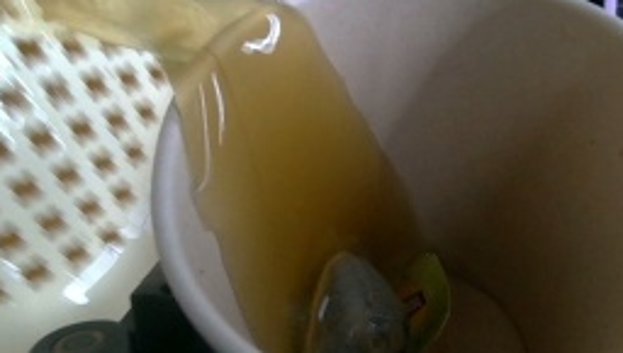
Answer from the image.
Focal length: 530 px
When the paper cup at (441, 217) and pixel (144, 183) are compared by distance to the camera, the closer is the paper cup at (441, 217).
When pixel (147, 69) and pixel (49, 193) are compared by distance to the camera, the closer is pixel (49, 193).
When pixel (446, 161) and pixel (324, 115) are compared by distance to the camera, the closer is pixel (324, 115).
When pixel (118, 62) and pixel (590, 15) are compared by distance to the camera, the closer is pixel (590, 15).
